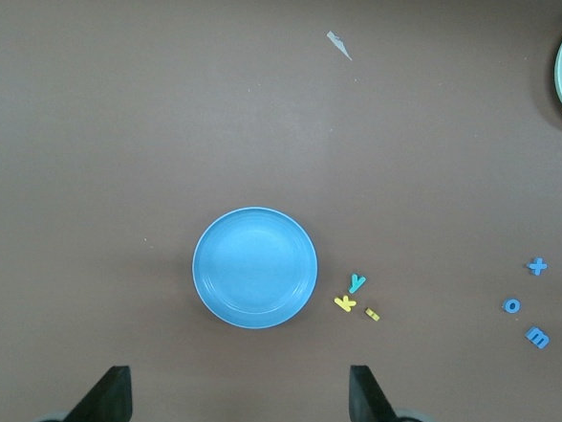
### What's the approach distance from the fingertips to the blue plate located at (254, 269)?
442 mm

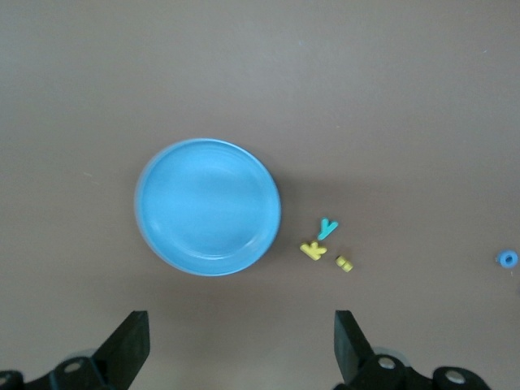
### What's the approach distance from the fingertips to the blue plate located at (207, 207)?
293 mm

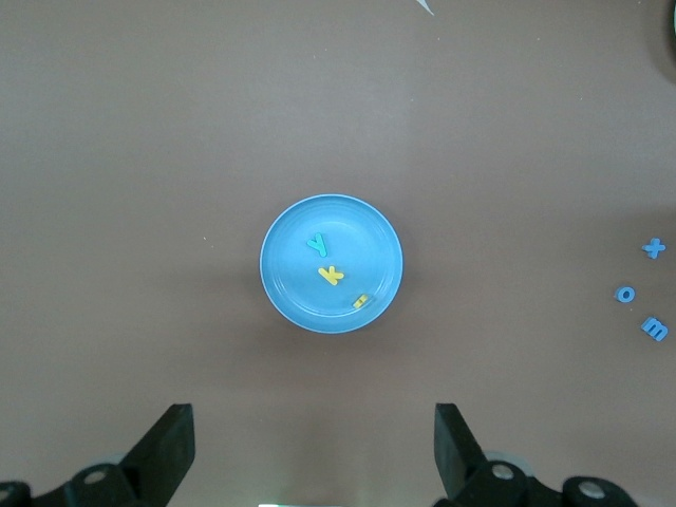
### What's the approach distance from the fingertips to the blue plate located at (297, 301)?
425 mm

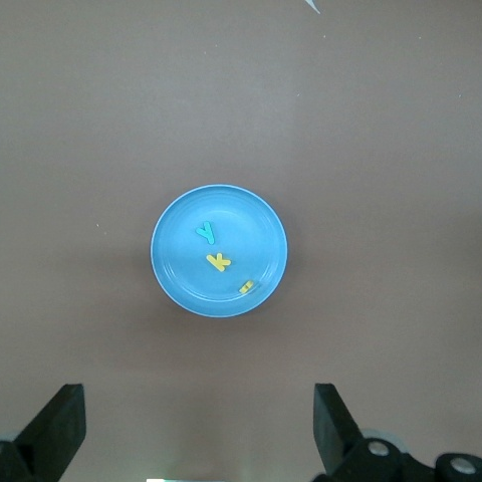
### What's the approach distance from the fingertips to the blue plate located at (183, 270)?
421 mm

